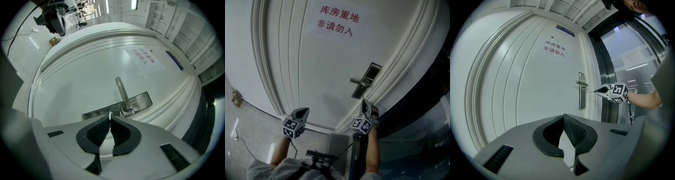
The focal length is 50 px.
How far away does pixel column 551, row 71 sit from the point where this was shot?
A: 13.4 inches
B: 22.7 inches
A

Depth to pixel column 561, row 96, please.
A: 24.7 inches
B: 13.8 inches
B

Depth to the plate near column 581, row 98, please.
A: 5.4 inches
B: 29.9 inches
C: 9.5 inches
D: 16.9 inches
D

